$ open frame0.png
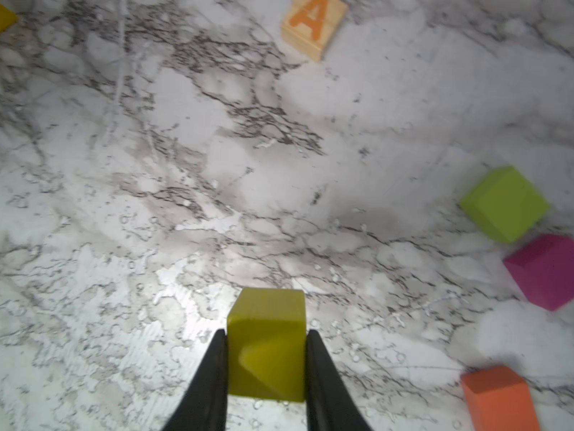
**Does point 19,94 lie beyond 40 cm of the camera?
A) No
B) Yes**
A

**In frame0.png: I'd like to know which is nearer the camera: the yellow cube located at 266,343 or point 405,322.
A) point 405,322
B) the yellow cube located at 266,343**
B

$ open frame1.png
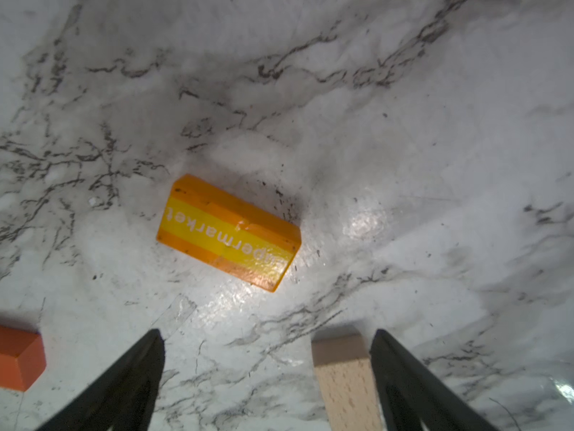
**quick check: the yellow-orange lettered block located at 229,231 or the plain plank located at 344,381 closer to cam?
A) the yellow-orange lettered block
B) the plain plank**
A

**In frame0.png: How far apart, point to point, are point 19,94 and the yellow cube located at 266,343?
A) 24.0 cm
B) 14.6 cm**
A

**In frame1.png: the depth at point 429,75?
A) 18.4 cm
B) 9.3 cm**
B

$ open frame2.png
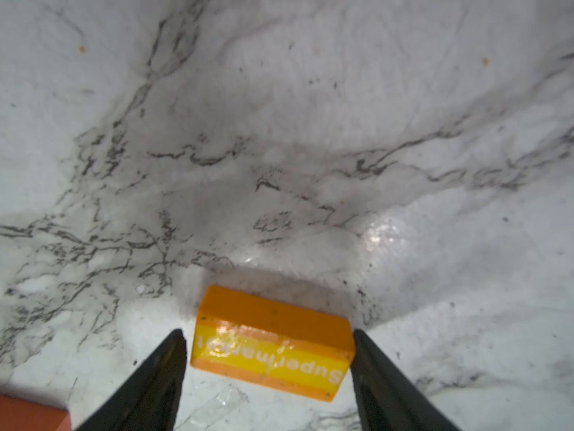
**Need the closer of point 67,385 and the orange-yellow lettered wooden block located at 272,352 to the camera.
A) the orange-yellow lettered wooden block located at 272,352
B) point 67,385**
A

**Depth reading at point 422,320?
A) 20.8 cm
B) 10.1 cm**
B

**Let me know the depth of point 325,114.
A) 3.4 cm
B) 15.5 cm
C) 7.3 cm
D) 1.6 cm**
C

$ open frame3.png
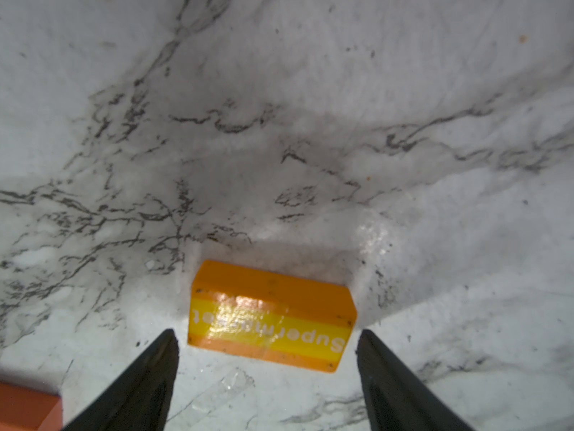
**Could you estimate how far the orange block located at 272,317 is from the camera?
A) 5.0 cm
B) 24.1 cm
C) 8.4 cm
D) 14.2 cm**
C

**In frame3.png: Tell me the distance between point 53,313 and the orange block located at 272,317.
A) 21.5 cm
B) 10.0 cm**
B

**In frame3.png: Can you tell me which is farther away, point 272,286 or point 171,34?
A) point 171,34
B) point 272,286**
B

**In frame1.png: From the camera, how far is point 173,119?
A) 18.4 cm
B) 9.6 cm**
B

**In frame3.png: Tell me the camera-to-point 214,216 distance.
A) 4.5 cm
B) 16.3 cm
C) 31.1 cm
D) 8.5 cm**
D

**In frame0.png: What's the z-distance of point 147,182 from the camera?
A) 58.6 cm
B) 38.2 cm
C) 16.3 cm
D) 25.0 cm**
C

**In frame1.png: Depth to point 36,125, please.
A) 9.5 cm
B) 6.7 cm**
A

